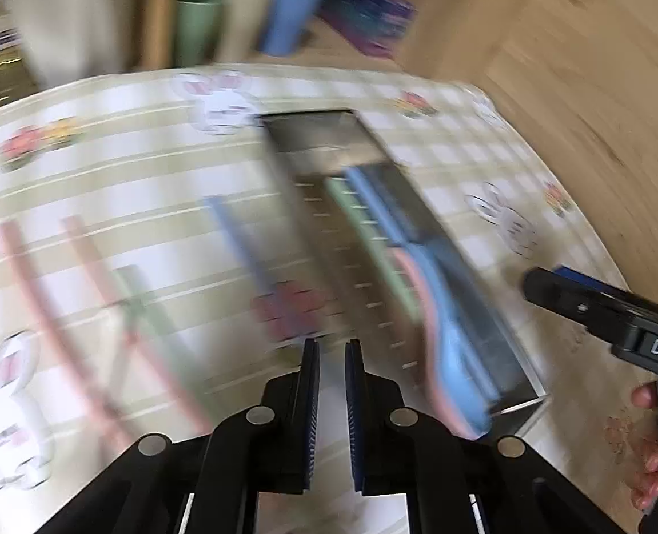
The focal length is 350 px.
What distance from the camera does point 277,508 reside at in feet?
0.500

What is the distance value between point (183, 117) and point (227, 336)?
20.3cm

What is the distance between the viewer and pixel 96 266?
0.186m

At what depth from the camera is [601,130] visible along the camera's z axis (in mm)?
382

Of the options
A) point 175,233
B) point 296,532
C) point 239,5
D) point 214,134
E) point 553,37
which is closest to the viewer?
point 296,532

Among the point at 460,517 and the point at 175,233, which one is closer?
the point at 460,517

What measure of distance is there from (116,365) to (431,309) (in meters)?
0.196

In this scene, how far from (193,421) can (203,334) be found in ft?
0.166

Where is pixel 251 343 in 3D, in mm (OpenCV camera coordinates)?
(-45, 44, 197)

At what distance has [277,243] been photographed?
0.786 ft

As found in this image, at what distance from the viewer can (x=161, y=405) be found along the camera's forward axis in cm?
16.2

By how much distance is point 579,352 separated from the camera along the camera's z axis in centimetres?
28.4

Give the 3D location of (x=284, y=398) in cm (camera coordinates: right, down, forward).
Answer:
(-1.2, 3.5, 9.0)

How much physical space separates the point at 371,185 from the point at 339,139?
0.056 m

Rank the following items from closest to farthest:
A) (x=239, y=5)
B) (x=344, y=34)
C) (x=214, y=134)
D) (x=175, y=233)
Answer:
1. (x=175, y=233)
2. (x=214, y=134)
3. (x=239, y=5)
4. (x=344, y=34)

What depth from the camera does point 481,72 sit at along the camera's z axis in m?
0.521

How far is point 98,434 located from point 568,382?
0.363 meters

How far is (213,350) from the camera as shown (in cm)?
18.8

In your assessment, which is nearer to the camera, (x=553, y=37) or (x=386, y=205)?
(x=386, y=205)

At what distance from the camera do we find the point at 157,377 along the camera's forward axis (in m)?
0.169

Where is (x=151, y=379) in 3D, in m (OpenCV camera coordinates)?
(-0.096, 0.062, 0.167)

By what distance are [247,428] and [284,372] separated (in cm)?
12.4

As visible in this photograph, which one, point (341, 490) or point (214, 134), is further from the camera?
point (214, 134)
